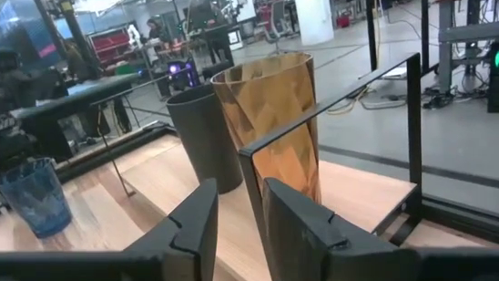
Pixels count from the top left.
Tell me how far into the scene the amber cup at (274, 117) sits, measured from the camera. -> 9.3 inches
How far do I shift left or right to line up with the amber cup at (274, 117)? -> Right: 1.6 inches
